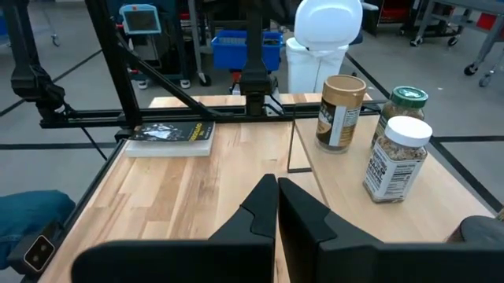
The real width of the tan-lidded jar seen at (343,91) is roughly fifty-four millimetres.
From the camera's viewpoint, the farther of the tan-lidded jar seen at (343,91) and the white-lidded jar seen at (399,152) is the tan-lidded jar.
The direct distance between the white-lidded jar seen at (399,152) and the tan-lidded jar seen at (343,91) works out to one hundred fourteen millimetres.
Taking its longest dimension, the tan-lidded jar seen at (343,91) measures about one hundred eighteen millimetres.
